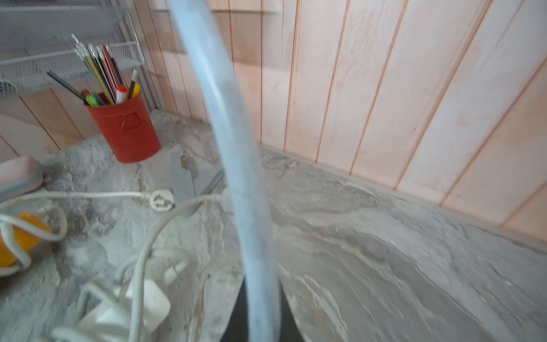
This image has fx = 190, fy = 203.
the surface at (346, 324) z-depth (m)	0.189
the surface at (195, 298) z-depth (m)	0.211
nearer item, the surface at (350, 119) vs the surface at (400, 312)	surface at (400, 312)
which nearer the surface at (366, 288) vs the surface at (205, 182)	surface at (366, 288)
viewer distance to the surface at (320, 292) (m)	0.210
